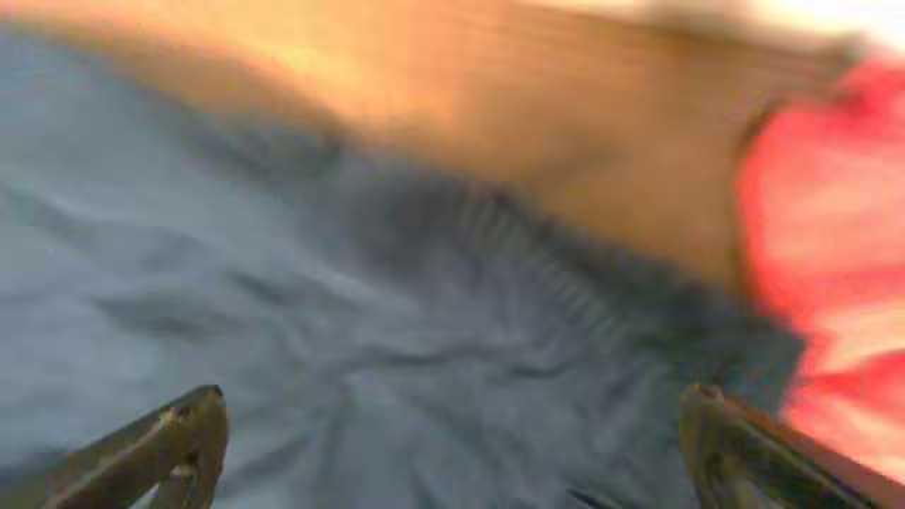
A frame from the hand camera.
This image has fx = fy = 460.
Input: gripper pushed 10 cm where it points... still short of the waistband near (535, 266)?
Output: No
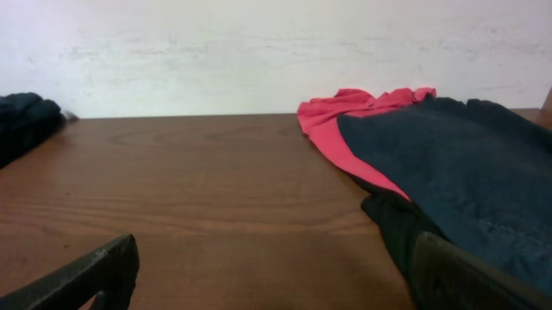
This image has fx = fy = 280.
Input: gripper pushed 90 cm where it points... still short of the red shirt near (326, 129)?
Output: No
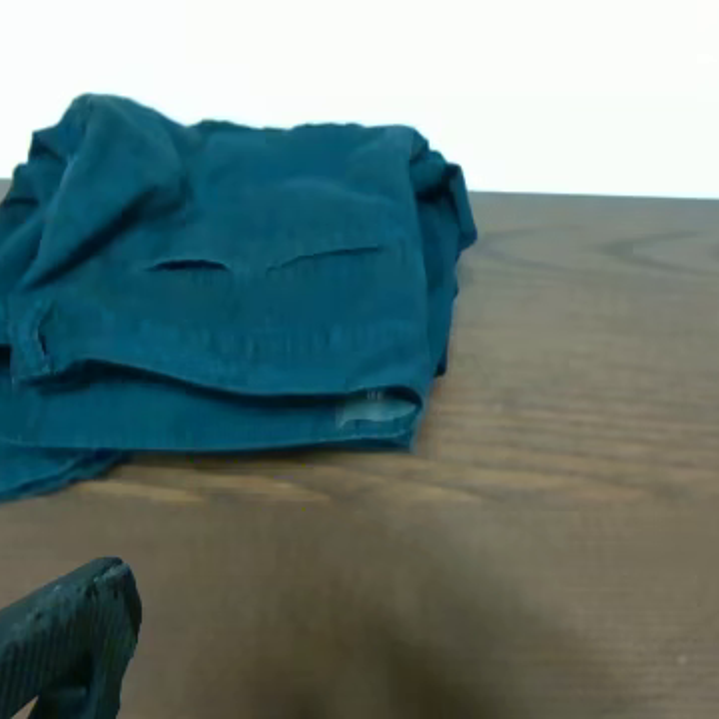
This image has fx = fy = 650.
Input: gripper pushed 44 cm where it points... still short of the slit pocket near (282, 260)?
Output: No
